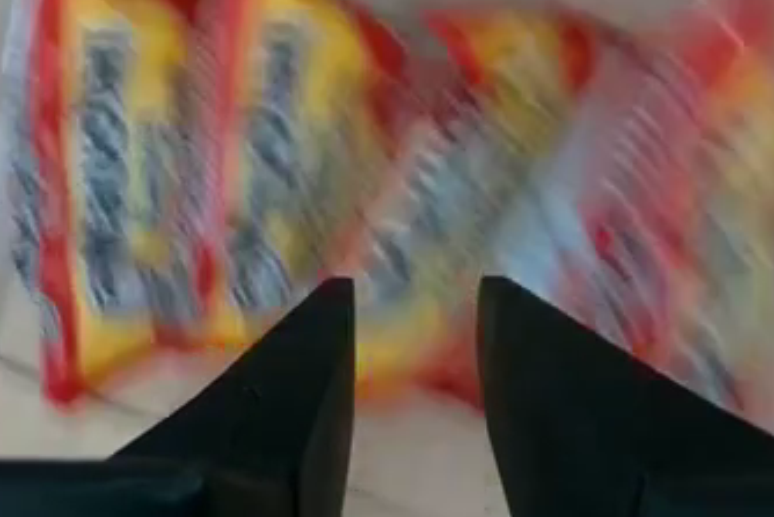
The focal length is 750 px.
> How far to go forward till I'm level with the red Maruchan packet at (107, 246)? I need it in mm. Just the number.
118
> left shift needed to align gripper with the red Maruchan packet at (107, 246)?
yep
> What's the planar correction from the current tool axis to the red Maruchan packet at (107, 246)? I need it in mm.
left: 85, down: 47
